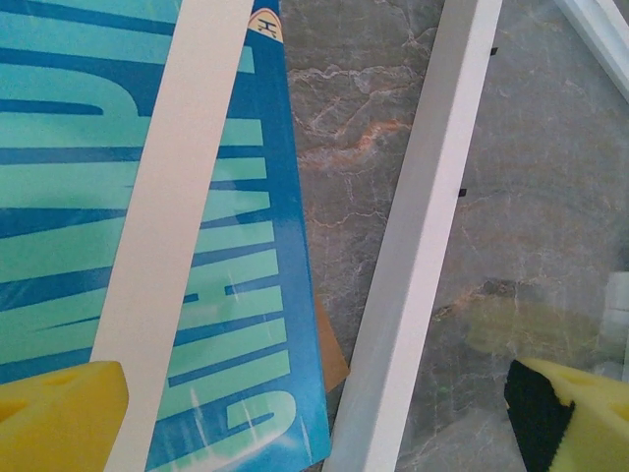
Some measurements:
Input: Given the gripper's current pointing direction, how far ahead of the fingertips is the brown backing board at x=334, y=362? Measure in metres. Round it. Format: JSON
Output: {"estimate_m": 0.07}
